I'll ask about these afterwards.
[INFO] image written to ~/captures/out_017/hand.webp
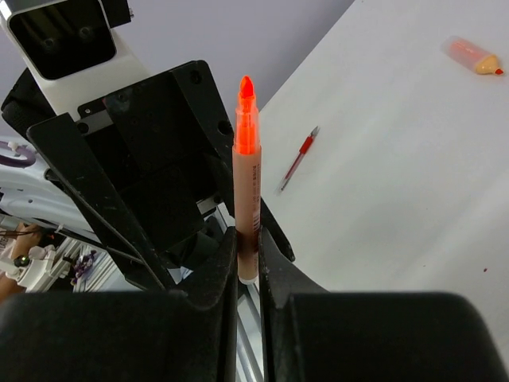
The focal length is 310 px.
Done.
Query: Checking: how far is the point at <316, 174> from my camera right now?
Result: About 47.4cm.
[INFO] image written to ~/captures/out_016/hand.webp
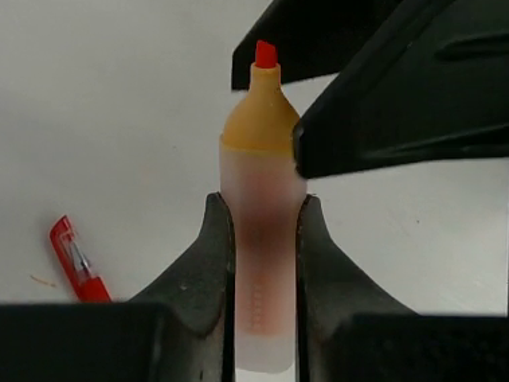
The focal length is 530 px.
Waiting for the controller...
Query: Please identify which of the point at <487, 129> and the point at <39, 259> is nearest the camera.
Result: The point at <487, 129>.
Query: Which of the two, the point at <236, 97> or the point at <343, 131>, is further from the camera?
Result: The point at <236, 97>.
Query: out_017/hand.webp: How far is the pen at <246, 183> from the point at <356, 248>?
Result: About 28.4cm.
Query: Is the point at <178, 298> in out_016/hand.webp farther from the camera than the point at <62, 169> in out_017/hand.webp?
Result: No.
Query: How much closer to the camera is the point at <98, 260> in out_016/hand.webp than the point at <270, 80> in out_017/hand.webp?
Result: 45.9cm.
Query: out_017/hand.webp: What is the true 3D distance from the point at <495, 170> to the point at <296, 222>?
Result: About 23.9cm.
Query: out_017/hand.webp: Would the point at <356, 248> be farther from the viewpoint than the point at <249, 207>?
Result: Yes.
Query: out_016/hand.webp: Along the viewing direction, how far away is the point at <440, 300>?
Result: About 37.7cm.
